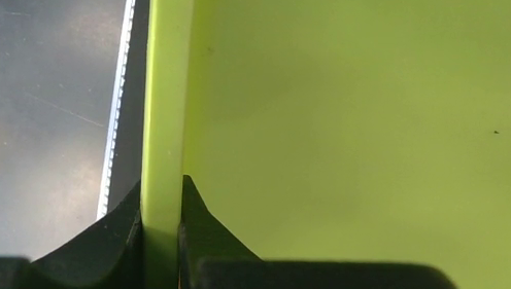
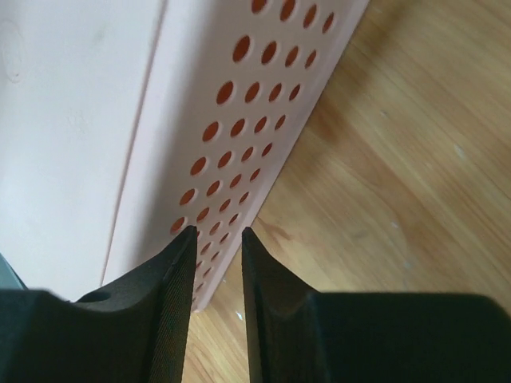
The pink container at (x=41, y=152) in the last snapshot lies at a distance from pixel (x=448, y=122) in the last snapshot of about 17.2cm.
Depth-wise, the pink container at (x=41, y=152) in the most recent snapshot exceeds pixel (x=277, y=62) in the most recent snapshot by 2.8cm.
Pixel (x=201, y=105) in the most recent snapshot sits 10.7cm from the camera.
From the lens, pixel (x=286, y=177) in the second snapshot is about 18.1cm away.
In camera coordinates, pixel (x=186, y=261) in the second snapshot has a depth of 11.3cm.
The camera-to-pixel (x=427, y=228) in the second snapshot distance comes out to 15.3cm.
